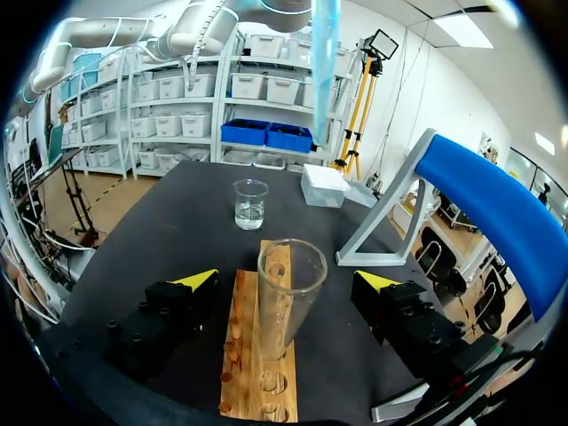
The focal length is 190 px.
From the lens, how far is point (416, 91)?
1.755 metres

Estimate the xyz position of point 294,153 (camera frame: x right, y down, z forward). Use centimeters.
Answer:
(6.0, -50.1, 167.4)

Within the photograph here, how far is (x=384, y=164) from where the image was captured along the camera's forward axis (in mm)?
2381

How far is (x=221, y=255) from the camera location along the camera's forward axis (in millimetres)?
300

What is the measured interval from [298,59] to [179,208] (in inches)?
64.27

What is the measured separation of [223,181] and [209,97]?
4.602 ft

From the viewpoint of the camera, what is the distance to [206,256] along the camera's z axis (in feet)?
0.954

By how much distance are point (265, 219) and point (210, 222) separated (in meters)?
0.119

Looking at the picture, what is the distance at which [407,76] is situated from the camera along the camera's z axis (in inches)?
64.82

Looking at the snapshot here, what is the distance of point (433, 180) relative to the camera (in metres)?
0.183

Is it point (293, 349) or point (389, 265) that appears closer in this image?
point (293, 349)

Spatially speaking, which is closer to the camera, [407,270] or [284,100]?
[407,270]

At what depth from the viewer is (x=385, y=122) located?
2.039 meters

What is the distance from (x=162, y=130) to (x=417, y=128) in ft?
10.710

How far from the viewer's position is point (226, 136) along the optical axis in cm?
157.6

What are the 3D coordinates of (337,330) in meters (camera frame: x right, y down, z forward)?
(0.070, 0.172, 0.215)

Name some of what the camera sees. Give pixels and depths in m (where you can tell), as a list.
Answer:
- beaker [250,205]
- wooden rack [247,354]: 0.158 m
- clear glass test tube [288,305]

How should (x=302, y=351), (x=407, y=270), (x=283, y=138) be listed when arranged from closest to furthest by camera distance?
1. (x=302, y=351)
2. (x=407, y=270)
3. (x=283, y=138)
